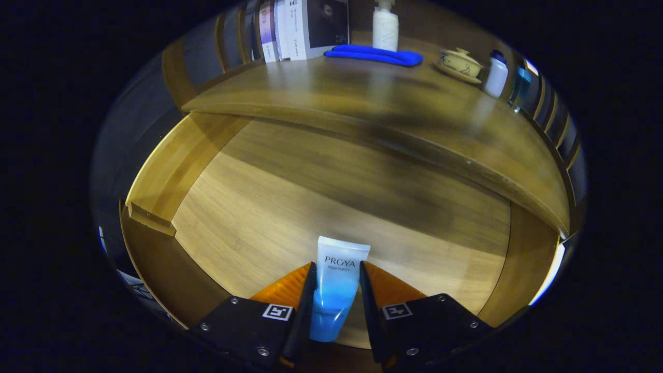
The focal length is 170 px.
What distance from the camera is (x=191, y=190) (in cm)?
18.0

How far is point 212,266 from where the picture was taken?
0.443 feet

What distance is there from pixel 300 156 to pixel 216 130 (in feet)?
0.490

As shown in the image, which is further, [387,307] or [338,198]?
[338,198]

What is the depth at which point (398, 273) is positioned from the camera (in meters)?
0.132

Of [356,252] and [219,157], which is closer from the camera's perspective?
[356,252]

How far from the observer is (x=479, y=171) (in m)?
0.055

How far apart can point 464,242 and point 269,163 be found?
0.252 meters

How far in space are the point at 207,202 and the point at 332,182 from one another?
16.2 centimetres

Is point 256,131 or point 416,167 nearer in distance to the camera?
point 416,167

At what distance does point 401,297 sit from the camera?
0.073 m

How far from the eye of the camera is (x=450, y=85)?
0.377 ft

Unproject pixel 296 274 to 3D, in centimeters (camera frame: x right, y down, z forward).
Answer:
(-3.0, 7.0, 11.2)

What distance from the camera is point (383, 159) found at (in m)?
0.191

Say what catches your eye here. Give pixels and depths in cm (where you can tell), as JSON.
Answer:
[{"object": "small white bottle", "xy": [496, 75]}, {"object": "flat blue cloth", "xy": [374, 55]}, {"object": "white-and-blue plastic tube", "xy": [335, 290], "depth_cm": 11.4}, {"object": "saucer", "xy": [457, 73]}, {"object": "brown wooden countertop", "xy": [362, 103], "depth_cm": 7.7}, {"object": "white pump bottle", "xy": [385, 26]}]

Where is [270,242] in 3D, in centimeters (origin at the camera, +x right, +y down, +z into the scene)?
(-6.3, 5.5, 15.0)

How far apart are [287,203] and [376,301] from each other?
0.435ft

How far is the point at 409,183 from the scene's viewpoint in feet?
0.573
